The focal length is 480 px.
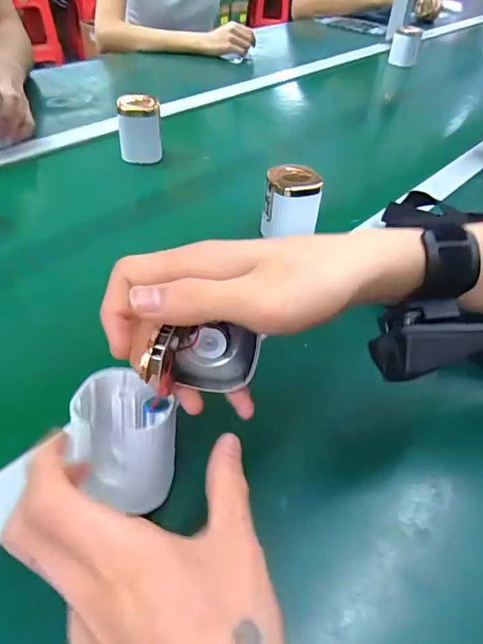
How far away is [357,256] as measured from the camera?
0.239 m

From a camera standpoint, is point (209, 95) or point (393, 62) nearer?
point (209, 95)

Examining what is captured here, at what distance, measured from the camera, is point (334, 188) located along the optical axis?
4.031ft

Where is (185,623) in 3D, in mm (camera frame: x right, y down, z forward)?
(-22, 116, 183)

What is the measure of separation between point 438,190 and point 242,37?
1.960 feet

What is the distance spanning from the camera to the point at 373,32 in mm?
1265

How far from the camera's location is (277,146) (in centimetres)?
107.2

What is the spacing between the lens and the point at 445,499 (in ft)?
1.087

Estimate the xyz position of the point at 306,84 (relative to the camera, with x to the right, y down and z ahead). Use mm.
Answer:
(132, -483, 967)

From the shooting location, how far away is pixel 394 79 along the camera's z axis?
107.3 cm

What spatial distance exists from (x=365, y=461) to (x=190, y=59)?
0.953 m

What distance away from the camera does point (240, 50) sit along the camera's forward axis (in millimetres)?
1009

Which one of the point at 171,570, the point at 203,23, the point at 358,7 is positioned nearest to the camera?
the point at 171,570

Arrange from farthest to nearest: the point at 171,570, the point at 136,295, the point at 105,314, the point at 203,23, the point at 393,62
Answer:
1. the point at 203,23
2. the point at 393,62
3. the point at 105,314
4. the point at 136,295
5. the point at 171,570

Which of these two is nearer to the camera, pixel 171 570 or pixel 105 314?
pixel 171 570

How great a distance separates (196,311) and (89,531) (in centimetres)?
10.0

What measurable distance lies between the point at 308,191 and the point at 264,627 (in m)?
0.387

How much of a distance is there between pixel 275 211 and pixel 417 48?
0.800 metres

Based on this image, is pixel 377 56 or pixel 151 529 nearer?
pixel 151 529

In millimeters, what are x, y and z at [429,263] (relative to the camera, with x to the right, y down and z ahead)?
(102, -32, 259)

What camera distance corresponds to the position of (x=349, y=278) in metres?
0.230

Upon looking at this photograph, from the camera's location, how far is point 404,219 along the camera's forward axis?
1.749ft

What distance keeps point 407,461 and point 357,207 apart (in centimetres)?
104.2
